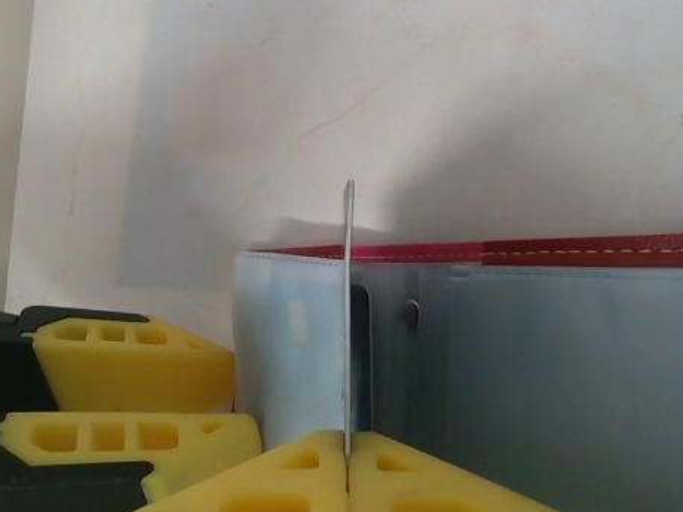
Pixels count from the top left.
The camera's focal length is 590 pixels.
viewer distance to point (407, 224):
0.139 m
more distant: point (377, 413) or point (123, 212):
Point (123, 212)
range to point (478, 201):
0.124 m
